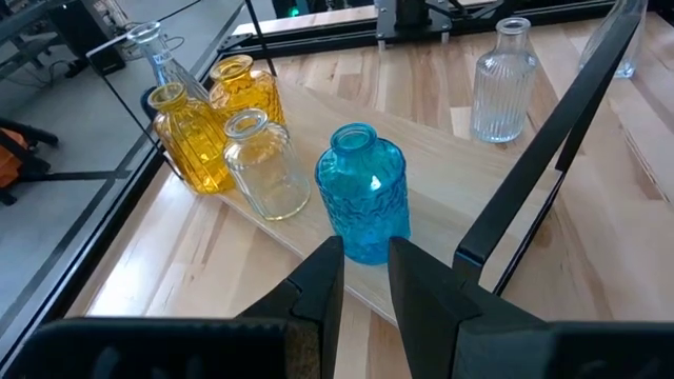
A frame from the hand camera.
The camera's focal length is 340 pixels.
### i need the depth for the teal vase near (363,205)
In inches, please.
roughly 8.8 in

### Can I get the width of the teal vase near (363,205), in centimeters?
roughly 5.9 cm

